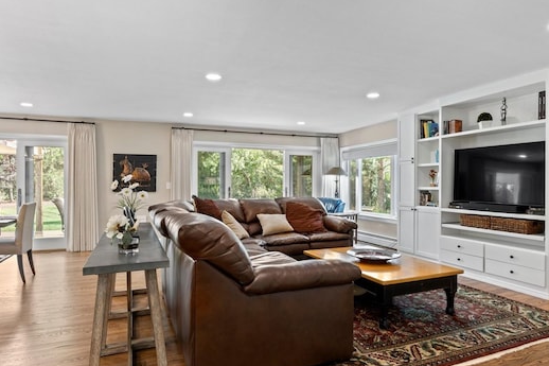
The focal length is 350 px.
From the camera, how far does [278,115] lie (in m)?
5.79

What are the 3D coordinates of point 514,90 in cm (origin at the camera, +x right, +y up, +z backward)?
(271, 104, -382)

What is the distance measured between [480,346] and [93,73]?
165 inches

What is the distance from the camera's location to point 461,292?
3565 mm

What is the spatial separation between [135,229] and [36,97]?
11.9 feet

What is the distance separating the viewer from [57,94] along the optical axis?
14.9ft

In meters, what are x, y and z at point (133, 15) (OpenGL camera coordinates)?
(-0.96, 1.14, -2.38)

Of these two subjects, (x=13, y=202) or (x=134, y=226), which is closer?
(x=134, y=226)

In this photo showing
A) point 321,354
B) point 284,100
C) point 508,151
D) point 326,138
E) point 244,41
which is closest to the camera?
point 321,354

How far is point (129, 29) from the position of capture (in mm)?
2597

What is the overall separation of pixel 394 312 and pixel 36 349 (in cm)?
275

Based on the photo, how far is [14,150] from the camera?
5.86m

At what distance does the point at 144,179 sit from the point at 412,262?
4.95 meters

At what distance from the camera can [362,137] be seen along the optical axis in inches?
276

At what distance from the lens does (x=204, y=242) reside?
1838 millimetres

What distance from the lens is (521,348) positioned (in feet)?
7.81

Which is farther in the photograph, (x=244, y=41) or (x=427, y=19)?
(x=244, y=41)

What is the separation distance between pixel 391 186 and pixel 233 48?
4.53 metres

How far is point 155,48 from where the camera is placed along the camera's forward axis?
2.97 meters

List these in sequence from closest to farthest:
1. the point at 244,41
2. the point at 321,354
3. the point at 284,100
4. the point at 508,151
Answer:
1. the point at 321,354
2. the point at 244,41
3. the point at 508,151
4. the point at 284,100

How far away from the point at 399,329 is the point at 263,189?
16.2 ft

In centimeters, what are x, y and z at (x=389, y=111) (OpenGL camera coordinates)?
(184, 113, -547)

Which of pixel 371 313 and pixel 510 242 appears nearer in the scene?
pixel 371 313
